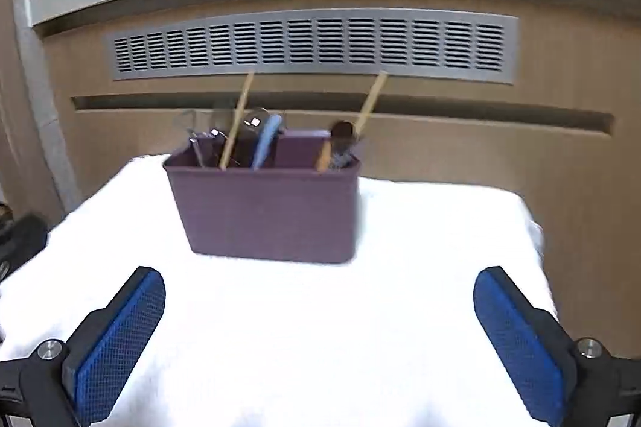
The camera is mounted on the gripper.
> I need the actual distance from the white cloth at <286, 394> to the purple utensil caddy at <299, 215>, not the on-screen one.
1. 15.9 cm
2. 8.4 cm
1.
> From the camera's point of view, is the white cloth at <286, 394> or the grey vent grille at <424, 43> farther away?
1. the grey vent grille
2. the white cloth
1.
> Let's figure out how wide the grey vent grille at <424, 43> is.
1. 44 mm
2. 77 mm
2.
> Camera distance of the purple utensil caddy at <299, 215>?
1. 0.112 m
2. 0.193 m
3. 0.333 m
3.
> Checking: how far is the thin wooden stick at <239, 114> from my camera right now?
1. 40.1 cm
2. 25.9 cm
1.
